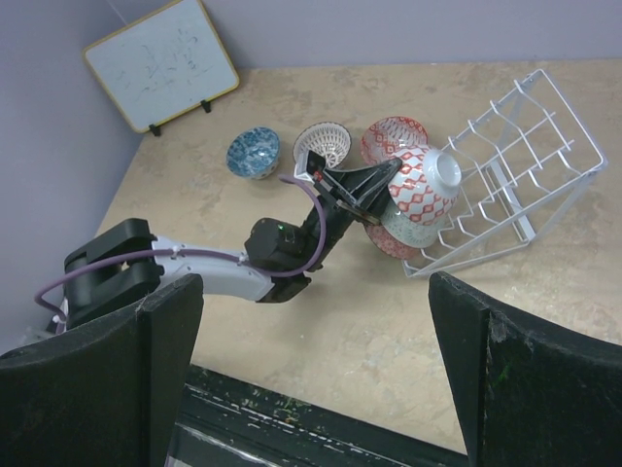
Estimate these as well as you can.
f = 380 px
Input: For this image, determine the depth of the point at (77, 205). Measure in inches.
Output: 34.7in.
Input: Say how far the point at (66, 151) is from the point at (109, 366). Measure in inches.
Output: 37.3in.
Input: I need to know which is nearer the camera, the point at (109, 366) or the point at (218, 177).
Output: The point at (109, 366).
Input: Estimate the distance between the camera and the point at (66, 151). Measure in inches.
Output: 33.3in.
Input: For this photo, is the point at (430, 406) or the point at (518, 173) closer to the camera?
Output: The point at (430, 406).
